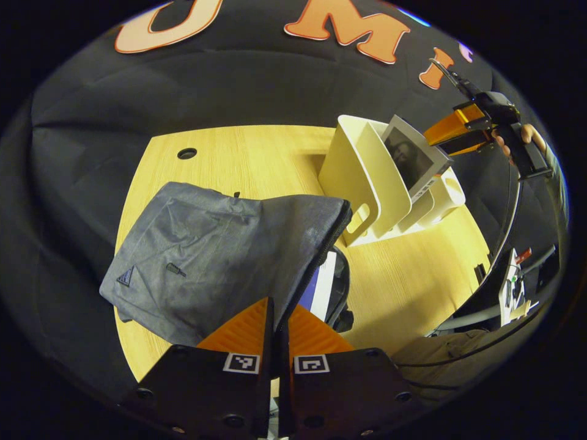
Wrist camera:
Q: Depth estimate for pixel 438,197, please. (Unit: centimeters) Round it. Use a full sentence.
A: The z-distance from the camera to pixel 438,197 is 40 cm.
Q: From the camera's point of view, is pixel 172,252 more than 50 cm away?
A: no
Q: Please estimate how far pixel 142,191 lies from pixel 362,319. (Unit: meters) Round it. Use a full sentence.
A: distance from pixel 142,191 to pixel 362,319 is roughly 0.57 m
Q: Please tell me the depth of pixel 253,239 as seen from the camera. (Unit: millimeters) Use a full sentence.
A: Relative to the camera, pixel 253,239 sits at a depth of 314 mm.
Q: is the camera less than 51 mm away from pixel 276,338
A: no
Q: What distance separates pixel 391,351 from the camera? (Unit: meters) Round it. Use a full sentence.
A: In this image, the depth of pixel 391,351 is roughly 0.28 m.
